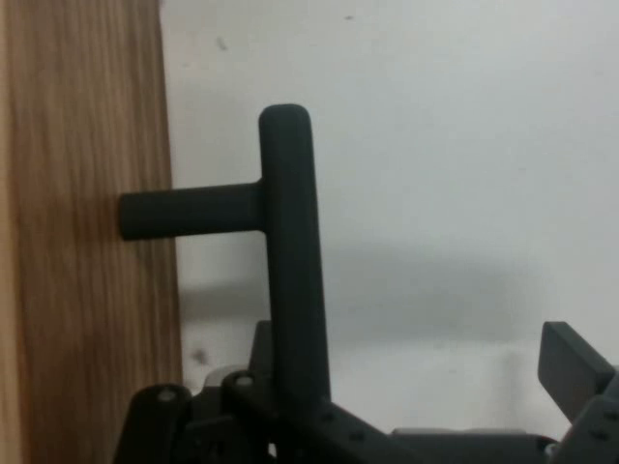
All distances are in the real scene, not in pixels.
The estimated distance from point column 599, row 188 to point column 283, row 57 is 134 millimetres.
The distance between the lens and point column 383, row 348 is 229 millimetres.
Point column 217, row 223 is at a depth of 145 millimetres.
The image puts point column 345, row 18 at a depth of 239 millimetres.
